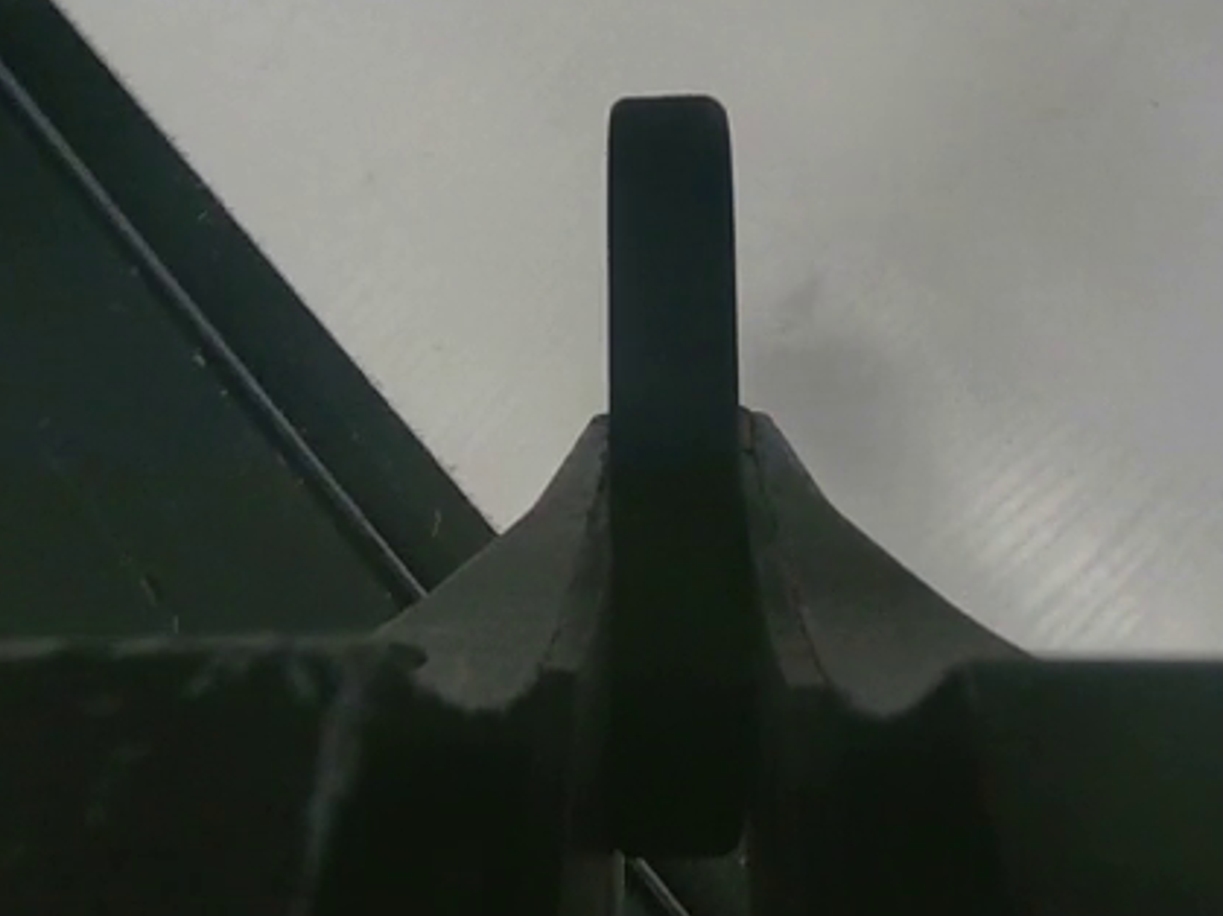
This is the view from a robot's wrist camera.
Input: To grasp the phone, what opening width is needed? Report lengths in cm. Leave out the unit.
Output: 1.3
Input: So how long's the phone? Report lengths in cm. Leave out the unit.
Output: 7.4
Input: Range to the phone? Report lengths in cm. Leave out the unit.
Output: 11.6
